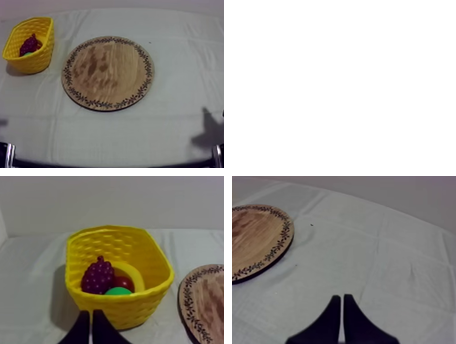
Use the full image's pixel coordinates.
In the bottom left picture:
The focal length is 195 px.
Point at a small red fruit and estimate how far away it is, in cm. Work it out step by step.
Location: (123, 282)
Endpoints: (114, 279), (134, 285)
Size in the image = sqrt((134 - 114)**2 + (285 - 279)**2) = 21 px
Real size ~ 4.3 cm
Distance = focal length * real size / size in the image = 195 * 4.3 / 21 = 39.9 cm
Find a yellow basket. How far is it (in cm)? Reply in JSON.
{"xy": [118, 307], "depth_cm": 27.8}
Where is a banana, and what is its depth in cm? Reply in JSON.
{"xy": [130, 274], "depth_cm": 42.4}
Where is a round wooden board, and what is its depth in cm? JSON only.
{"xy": [219, 312], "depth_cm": 33.5}
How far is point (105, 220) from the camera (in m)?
0.669
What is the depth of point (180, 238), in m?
0.588
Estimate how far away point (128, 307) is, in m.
0.280
